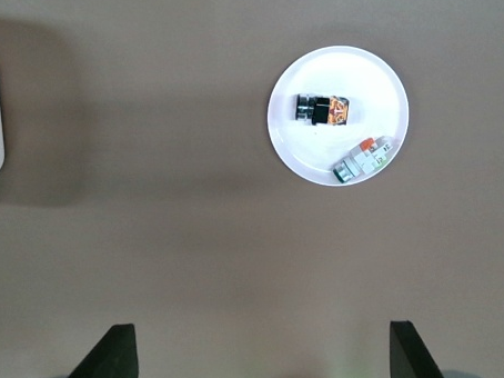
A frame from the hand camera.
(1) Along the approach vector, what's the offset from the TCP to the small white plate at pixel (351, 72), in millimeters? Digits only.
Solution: 411
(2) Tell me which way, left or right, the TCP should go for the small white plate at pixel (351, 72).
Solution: right
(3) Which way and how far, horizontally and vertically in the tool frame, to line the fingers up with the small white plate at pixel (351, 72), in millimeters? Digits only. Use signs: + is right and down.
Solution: 92, -144
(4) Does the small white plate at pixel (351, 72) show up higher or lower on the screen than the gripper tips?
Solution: higher
